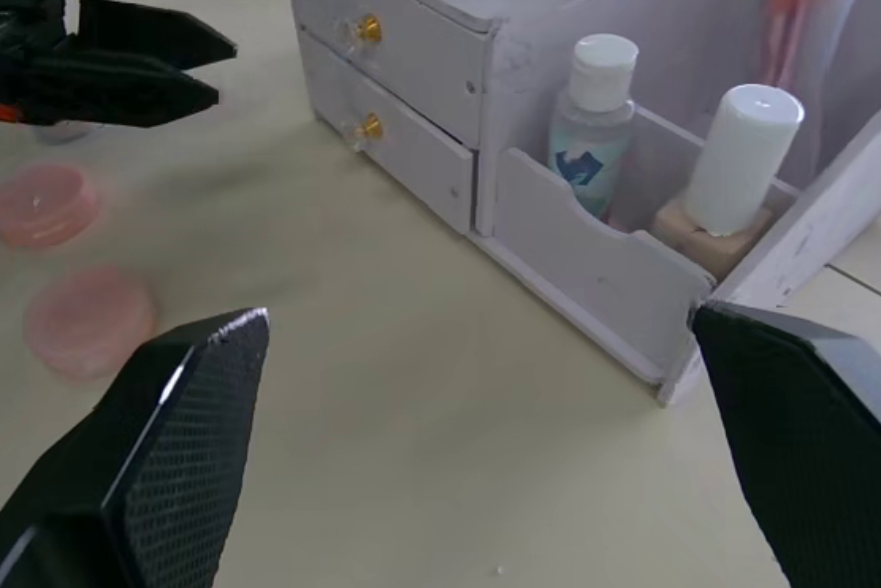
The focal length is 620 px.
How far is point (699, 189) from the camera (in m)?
0.21
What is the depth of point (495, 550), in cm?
21.6
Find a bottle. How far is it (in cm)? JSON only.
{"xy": [591, 122], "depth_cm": 22.8}
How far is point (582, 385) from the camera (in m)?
0.26
